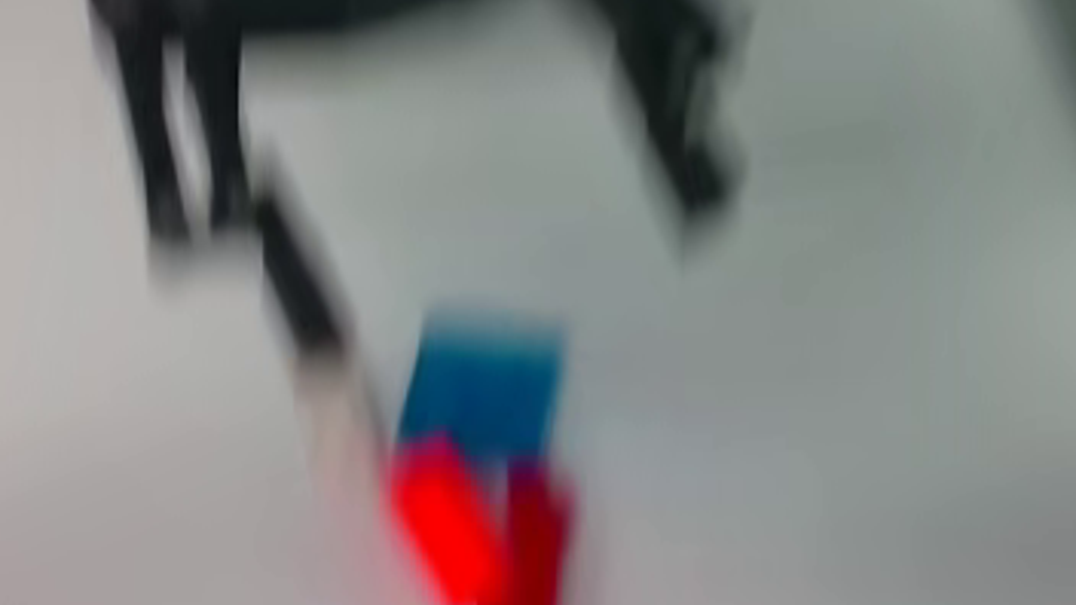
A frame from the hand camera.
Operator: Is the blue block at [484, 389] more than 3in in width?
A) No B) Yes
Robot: A
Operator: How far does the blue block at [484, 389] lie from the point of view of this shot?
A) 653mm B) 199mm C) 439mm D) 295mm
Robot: C
